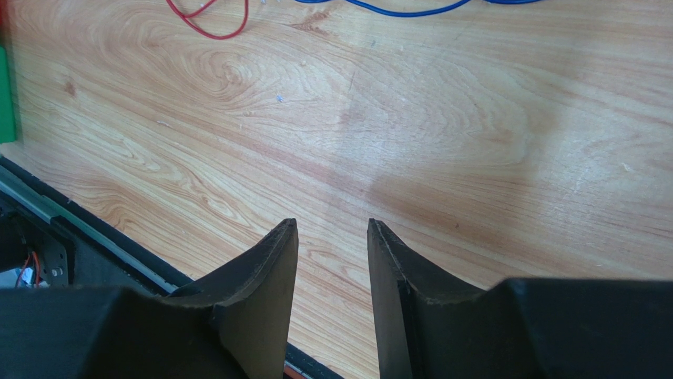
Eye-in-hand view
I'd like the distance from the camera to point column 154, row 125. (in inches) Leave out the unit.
10.2

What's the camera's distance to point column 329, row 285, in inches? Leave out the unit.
8.2

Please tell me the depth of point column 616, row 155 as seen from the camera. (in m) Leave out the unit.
0.128

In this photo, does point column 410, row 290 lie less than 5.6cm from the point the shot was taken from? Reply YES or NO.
NO

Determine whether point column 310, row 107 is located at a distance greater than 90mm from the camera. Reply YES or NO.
YES

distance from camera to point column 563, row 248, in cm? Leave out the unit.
14.3

